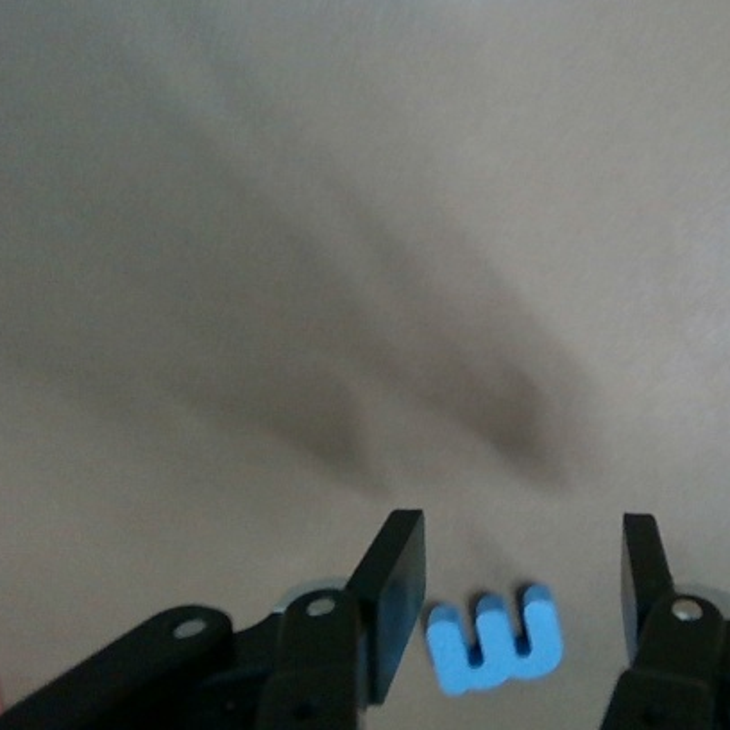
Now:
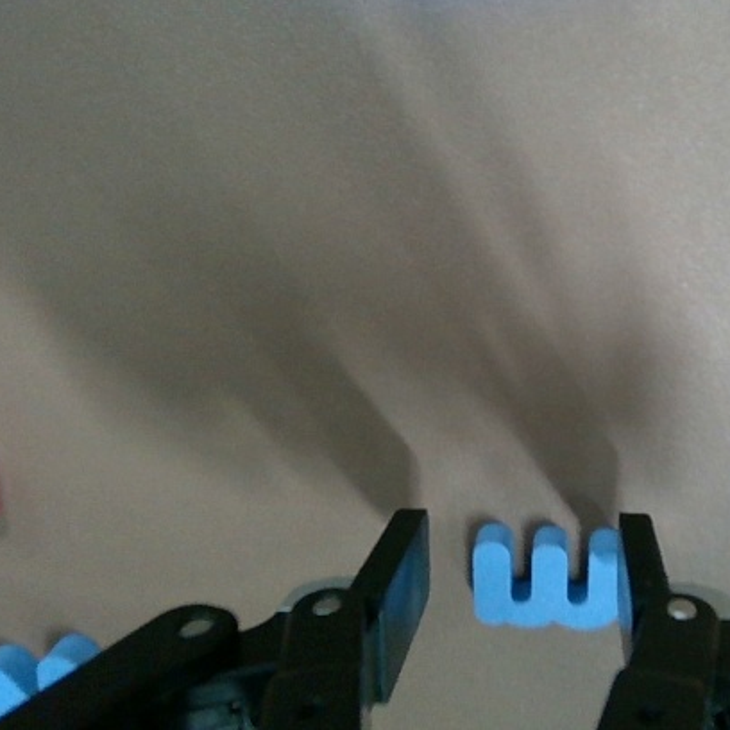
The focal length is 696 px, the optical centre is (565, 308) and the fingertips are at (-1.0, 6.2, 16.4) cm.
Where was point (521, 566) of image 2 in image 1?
[470, 635]
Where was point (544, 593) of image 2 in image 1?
[495, 653]
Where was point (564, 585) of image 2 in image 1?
[511, 643]
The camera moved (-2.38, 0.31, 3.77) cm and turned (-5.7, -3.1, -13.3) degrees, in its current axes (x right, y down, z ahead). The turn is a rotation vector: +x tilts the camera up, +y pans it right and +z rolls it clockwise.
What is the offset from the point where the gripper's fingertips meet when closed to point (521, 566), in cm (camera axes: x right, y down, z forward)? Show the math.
Match in image 1: (470, 635)
Lens distortion: small
Corrected for the turn = (470, 635) rotated by (5.7, 3.1, 13.3) degrees = (449, 528)
Disparity in x = 449 - 521 = -72 px
Pixels from centre = 449 - 565 = -116 px
Depth = (focal length * move right - pixels from centre * move ahead) / disparity = (696 * (-2.38) - (-116) * 3.77) / (-72) = (-1656.48 - (-437.32)) / (-72) = -1219.16 / (-72) = 16.9 cm
Right of the camera = (x - centre x) * depth / focal length = (521 - 565) * 16.9 / 696 = -1.1 cm
Down from the camera = (y - centre y) * depth / focal length = (566 - 308) * 16.9 / 696 = 6.3 cm
From the fingertips = (right, down, depth) - fingertips = (-1.1, 6.3, 16.9) - (-1.0, 6.2, 16.4) = (-0.1, 0.1, 0.5) cm
Between the fingers? yes
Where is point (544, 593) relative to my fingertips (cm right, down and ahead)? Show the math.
Match in image 1: (495, 653)
Lens distortion: small
Corrected for the turn = (495, 653) rotated by (5.7, 3.1, 13.3) degrees = (469, 550)
Disparity in x = 469 - 544 = -75 px
Pixels from centre = 469 - 565 = -96 px
Depth = (focal length * move right - pixels from centre * move ahead) / disparity = (696 * (-2.38) - (-96) * 3.77) / (-75) = (-1656.48 - (-361.92)) / (-75) = -1294.56 / (-75) = 17.3 cm
Right of the camera = (x - centre x) * depth / focal length = (544 - 565) * 17.3 / 696 = -0.5 cm
Down from the camera = (y - centre y) * depth / focal length = (593 - 308) * 17.3 / 696 = 7.1 cm
From the fingertips = (right, down, depth) - fingertips = (-0.5, 7.1, 17.3) - (-1.0, 6.2, 16.4) = (0.5, 0.9, 0.9) cm
Between the fingers? maybe
